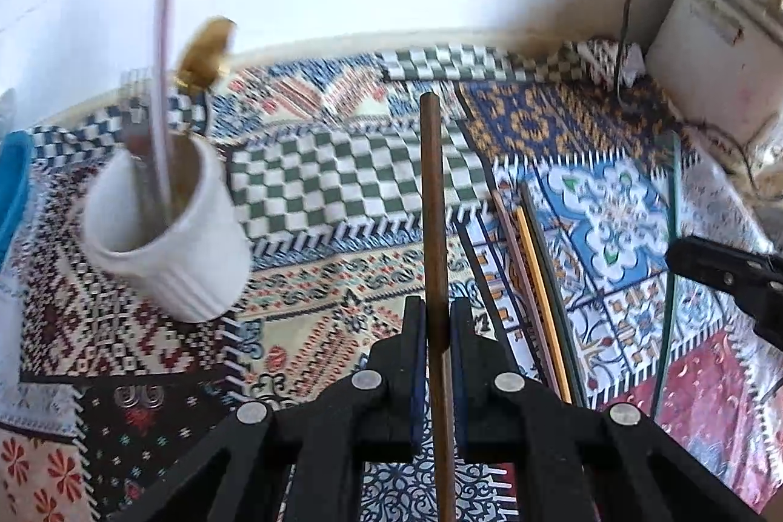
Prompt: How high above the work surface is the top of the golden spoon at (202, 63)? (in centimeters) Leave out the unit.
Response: 13.7

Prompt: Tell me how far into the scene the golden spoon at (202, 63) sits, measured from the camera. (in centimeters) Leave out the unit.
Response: 15.4

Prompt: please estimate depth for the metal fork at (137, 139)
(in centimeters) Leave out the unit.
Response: 15.9

